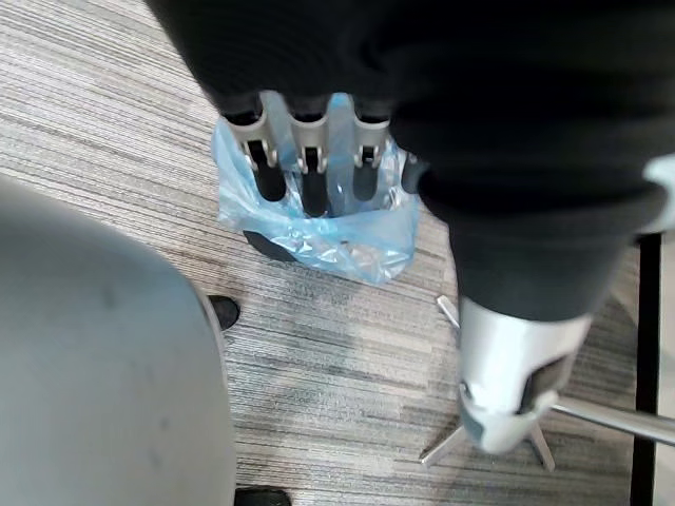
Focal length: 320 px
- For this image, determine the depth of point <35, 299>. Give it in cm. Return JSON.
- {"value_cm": 8.0}
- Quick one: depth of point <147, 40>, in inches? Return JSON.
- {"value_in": 21.4}
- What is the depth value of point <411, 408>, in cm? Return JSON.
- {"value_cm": 60.8}
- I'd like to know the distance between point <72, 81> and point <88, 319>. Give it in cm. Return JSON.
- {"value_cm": 62.1}
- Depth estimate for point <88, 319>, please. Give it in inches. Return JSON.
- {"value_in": 3.6}
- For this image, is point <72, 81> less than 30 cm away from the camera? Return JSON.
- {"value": false}
